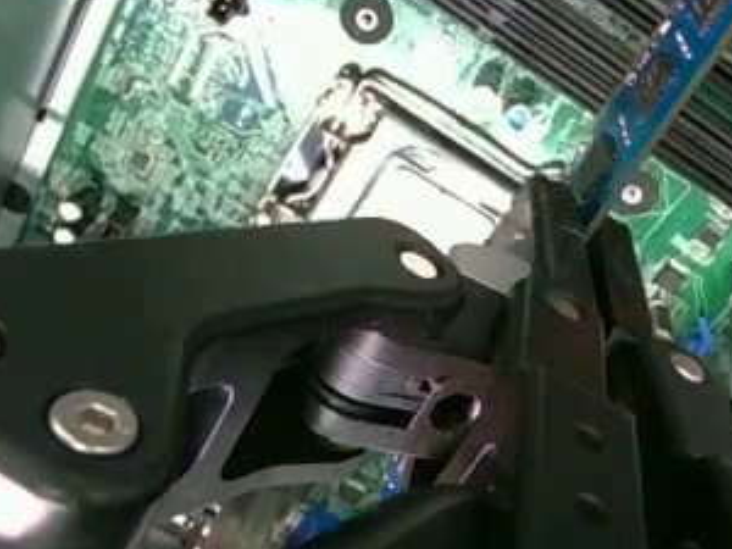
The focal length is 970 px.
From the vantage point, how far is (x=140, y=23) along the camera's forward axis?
0.234 meters

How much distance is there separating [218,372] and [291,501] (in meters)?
0.216

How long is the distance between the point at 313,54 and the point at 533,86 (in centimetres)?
5.2

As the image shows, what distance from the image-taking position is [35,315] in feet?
0.275

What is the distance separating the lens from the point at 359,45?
0.226 metres

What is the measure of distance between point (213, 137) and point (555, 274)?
0.134 m

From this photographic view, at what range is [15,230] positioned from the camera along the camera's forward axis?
28.4cm

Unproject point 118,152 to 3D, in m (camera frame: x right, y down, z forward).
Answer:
(-0.061, -0.030, 0.253)

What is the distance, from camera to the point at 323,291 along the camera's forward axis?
0.104 metres

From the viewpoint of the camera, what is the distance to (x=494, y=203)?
0.234 metres

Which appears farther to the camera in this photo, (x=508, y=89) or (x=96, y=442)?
(x=508, y=89)

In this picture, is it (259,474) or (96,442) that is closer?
(96,442)

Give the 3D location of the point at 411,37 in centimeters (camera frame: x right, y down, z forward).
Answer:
(1.1, -5.4, 22.3)

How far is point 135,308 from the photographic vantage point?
3.53 inches

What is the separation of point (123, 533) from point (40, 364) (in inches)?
0.59

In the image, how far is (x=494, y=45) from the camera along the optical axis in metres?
0.216

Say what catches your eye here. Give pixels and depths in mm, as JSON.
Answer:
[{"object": "motherboard", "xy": [203, 98], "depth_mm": 241}]

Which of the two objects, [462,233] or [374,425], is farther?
[462,233]
